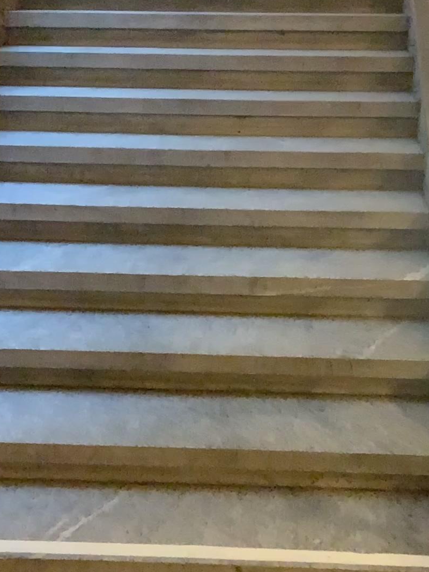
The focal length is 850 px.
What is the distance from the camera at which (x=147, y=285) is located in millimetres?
2975

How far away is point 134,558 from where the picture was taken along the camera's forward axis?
85.3 inches

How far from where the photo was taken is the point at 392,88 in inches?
152

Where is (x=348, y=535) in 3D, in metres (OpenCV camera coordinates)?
(0.35, 0.66, 2.22)

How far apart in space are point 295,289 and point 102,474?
0.92 m

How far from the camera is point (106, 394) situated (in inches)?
105

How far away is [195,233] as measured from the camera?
10.5 feet

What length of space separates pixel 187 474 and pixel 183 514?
0.48 feet

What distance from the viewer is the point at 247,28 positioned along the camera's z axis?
4282mm

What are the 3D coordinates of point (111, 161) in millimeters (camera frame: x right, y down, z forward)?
(-412, -497, 3486)

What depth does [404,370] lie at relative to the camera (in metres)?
2.60

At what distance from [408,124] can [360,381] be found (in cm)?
144

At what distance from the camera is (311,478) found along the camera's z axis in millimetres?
2419

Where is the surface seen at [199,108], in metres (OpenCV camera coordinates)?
(-0.06, -0.77, 3.80)

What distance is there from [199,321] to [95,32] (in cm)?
203

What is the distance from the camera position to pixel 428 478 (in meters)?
2.37
